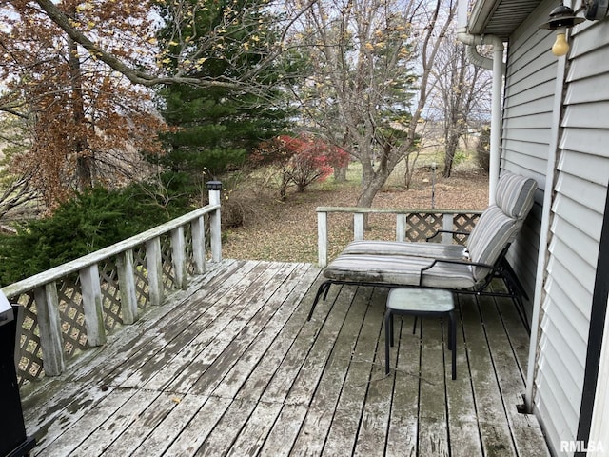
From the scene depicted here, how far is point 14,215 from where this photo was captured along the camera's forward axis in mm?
9422

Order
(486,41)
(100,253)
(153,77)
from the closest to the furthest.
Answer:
1. (100,253)
2. (486,41)
3. (153,77)

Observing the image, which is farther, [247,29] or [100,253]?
[247,29]

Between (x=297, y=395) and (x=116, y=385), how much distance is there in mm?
1045

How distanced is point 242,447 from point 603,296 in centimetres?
158

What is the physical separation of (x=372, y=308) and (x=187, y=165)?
6.87m

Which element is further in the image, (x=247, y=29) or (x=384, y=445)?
(x=247, y=29)

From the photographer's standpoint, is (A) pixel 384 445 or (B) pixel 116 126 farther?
(B) pixel 116 126

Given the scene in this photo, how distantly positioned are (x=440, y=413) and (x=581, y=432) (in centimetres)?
75

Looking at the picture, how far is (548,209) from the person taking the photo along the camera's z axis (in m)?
2.08

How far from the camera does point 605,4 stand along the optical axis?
1488mm

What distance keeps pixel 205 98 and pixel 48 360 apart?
737 centimetres

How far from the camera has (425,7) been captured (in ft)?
24.2

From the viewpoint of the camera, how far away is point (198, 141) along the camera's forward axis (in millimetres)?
9227

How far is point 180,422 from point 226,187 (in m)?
7.97

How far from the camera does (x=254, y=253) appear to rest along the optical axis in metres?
8.16

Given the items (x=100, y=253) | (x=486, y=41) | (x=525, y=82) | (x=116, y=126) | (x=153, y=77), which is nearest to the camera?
(x=100, y=253)

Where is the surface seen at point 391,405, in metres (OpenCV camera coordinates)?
(0.45, 0.90, 2.34)

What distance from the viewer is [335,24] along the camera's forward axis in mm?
7586

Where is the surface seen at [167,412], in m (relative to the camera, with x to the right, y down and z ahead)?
(-0.70, 0.94, 2.34)

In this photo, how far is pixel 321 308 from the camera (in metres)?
3.67

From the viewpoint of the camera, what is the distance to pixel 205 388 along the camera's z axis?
255 centimetres

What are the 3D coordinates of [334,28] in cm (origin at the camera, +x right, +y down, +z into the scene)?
(50, -335, 767)
